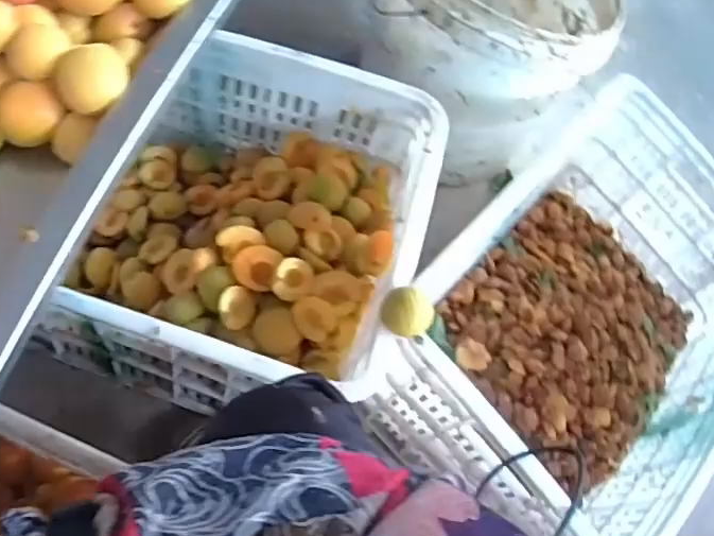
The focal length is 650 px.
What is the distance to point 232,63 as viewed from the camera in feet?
2.288

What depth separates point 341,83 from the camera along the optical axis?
2.302 ft

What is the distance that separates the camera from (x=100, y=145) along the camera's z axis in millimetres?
375

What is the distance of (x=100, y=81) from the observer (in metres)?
0.394

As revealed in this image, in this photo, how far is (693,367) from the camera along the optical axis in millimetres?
848

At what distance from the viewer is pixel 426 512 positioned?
0.830ft

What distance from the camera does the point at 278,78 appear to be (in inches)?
27.80

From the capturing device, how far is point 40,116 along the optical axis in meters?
0.393
